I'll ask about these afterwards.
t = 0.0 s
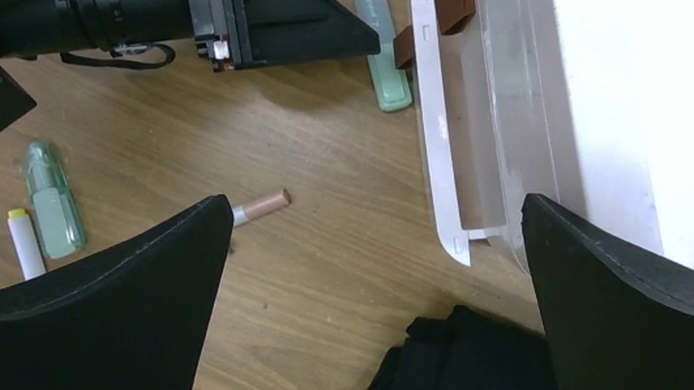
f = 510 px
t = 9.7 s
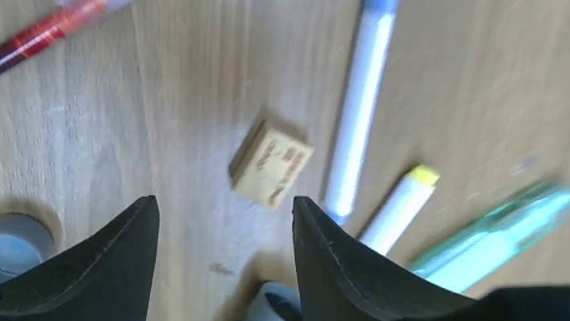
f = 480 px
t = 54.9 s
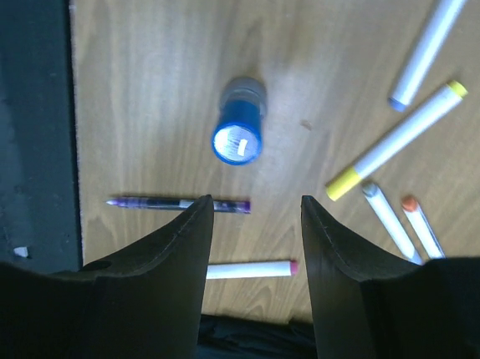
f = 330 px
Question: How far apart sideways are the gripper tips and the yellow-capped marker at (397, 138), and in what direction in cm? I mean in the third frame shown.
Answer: Right by 9.9 centimetres

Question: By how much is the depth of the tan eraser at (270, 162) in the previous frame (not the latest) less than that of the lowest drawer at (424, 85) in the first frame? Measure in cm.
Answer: 9.2 centimetres

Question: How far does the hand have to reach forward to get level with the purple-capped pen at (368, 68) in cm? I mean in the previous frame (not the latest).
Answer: 6.4 centimetres

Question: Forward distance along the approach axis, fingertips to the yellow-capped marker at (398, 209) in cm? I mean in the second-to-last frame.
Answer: 3.6 centimetres

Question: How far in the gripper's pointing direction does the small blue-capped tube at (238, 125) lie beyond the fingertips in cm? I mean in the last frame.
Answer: 4.2 centimetres

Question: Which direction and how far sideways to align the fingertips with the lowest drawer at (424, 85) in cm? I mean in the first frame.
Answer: Right by 2.4 centimetres

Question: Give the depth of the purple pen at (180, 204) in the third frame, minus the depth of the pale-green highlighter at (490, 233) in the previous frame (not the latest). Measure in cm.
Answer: 4.8 centimetres

